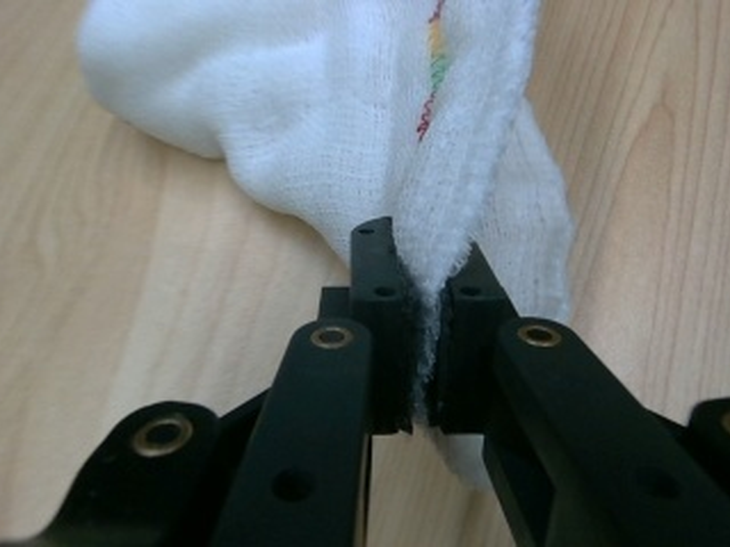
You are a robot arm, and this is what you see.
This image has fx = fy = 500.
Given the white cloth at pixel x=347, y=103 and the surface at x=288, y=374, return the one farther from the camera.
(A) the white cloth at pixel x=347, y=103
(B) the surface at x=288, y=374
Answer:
A
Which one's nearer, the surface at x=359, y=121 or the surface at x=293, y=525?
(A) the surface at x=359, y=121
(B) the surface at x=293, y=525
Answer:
B
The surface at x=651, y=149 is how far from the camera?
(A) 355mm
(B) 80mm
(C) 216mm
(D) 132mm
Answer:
D
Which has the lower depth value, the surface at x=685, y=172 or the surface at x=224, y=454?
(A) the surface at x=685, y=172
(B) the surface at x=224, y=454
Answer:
B
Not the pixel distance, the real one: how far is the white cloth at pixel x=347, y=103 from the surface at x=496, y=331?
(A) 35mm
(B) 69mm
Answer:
B
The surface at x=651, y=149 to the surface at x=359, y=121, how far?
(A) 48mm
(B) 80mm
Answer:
B
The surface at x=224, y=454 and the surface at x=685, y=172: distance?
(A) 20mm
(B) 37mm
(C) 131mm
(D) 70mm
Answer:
C
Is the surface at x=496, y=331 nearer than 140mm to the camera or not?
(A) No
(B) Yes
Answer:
B
